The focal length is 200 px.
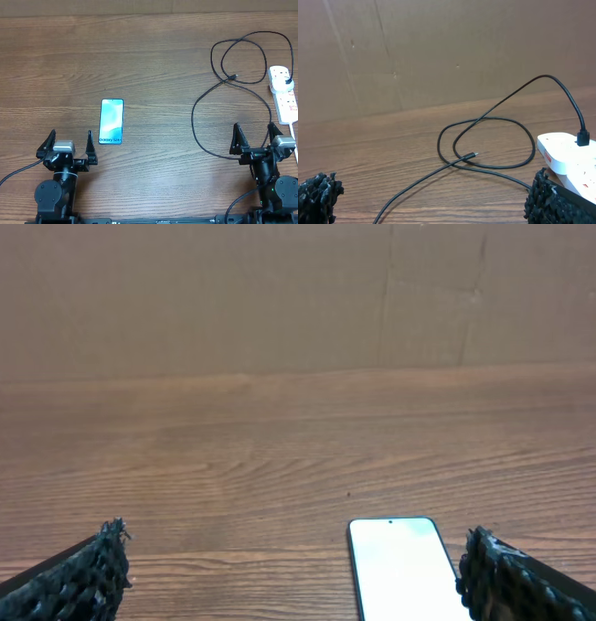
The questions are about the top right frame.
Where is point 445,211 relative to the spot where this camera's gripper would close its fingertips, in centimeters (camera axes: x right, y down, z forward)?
(0.4, 10.9, 19.5)

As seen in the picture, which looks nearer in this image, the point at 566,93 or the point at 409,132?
the point at 566,93

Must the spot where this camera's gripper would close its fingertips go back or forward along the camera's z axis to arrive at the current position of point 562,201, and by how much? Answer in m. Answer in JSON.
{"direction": "back", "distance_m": 0.020}

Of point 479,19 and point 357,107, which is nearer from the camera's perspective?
point 479,19

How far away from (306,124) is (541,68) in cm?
78.1

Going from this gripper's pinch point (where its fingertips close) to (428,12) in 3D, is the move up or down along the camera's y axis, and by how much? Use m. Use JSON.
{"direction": "up", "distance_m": 0.295}

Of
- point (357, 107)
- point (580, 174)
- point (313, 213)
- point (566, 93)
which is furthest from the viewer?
point (357, 107)

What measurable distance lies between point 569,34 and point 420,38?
0.393 metres

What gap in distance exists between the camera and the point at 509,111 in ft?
1.731

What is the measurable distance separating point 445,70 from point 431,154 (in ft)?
0.907

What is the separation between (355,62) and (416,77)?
0.188m

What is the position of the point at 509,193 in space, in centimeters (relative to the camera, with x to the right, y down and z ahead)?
(9.1, 12.0, 30.3)

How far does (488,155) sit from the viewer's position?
0.386 meters

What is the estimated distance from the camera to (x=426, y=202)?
309 mm

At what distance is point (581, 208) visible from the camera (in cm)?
6.7

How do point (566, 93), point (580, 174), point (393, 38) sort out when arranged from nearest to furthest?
point (580, 174) → point (566, 93) → point (393, 38)

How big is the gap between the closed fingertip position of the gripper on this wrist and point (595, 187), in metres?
0.263

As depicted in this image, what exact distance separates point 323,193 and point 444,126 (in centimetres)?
43.0

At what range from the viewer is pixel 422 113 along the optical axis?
0.597 meters

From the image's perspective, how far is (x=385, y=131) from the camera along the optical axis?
0.532m

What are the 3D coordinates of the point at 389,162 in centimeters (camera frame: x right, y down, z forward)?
(-12.0, 10.4, 41.2)

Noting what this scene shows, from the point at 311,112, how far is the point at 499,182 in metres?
0.652

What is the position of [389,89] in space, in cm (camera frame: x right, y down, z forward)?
(-18.2, -7.1, 61.9)

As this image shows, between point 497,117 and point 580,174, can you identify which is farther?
point 497,117

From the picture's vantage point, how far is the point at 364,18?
1.749ft

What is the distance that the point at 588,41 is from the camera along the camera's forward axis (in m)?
0.549

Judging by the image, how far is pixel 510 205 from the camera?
0.934ft
